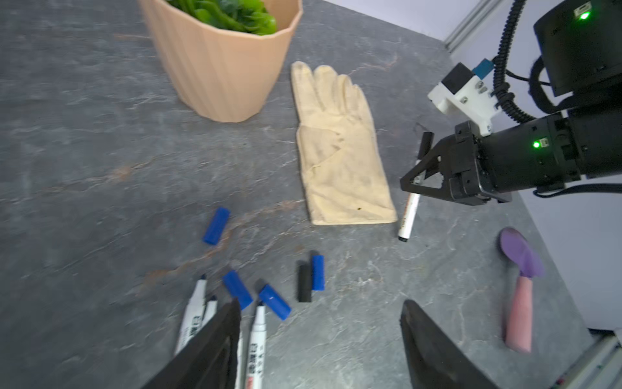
**Which of the cream glove or the blue cap @ (269, 295) survives longer if the picture is cropped downward from its top?**
the blue cap

**To crop the blue cap @ (269, 295) out of the photo while keeping the cream glove, which edge should you trim from: bottom or top?**
bottom

